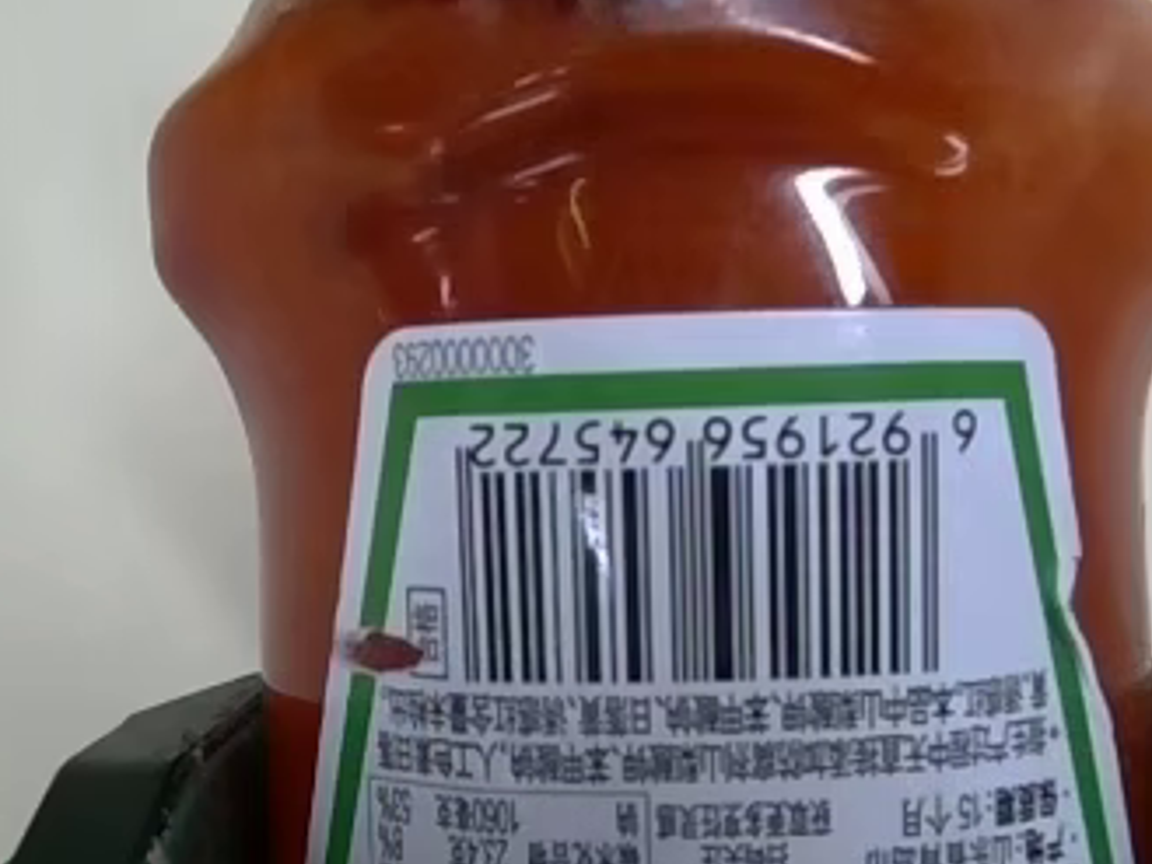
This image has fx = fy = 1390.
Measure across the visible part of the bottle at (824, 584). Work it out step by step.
Physical size ≈ 5.0 cm
Endpoints: (264, 584), (1143, 584)
Size in the image = 1143 - 264 = 879 px
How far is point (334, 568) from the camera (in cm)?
7.4
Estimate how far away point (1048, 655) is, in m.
0.07
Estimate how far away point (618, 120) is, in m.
0.07
